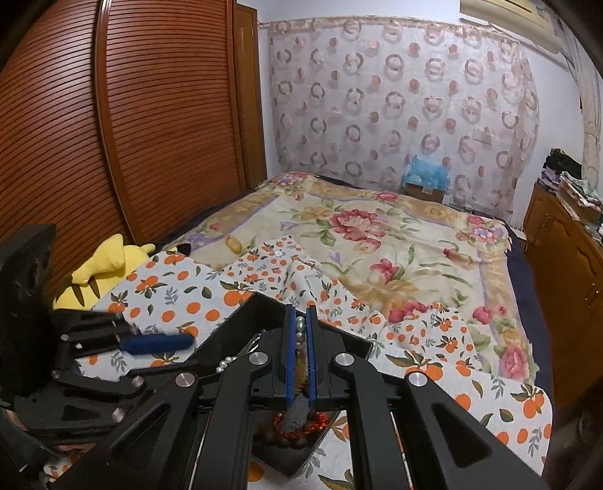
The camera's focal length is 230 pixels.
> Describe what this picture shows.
A black gripper reaches over a dark open box holding beaded items, on a bed with flowery and fruit-patterned covers in a bedroom.
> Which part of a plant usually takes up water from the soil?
The roots
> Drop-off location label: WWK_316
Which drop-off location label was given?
WWK_316
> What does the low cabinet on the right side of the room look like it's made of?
It looks like it's made of brown wood.
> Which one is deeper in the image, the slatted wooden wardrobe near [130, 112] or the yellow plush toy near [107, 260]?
The slatted wooden wardrobe
